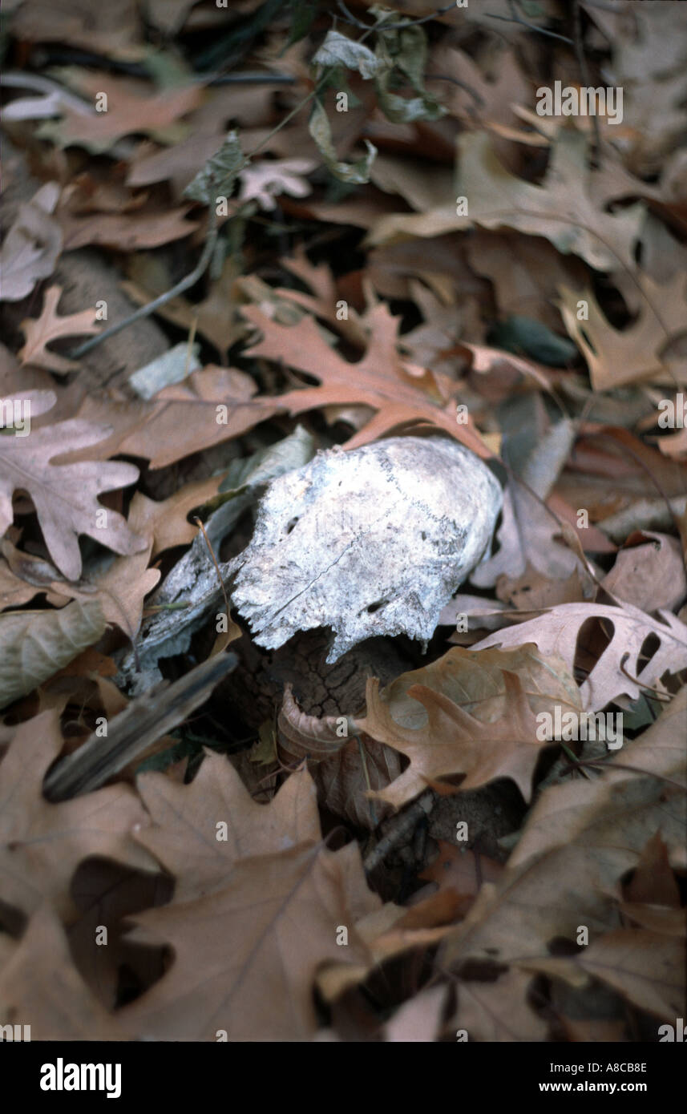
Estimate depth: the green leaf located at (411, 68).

Looks like 51.6 centimetres.

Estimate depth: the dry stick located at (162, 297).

Looks like 52.0 centimetres.

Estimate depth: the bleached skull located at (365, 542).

Looks like 42.4 centimetres.

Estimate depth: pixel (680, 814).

Looks like 37.3 centimetres.

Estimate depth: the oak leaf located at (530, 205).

Looks like 55.7 centimetres.

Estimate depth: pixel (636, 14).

Looks like 64.8 centimetres.

